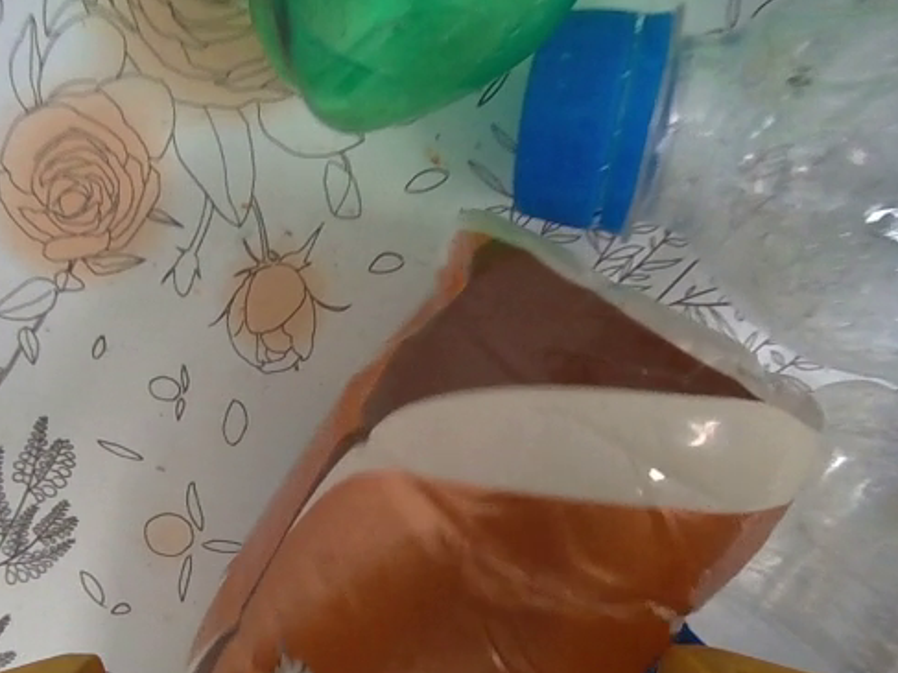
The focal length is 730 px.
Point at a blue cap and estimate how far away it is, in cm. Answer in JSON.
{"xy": [592, 113], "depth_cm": 9.6}
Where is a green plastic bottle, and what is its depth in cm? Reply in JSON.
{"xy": [412, 30], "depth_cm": 8.3}
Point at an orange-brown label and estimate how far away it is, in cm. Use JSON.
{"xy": [485, 583], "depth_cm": 7.4}
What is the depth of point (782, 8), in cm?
11.8
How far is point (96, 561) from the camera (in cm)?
14.0
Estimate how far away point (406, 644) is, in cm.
7.8
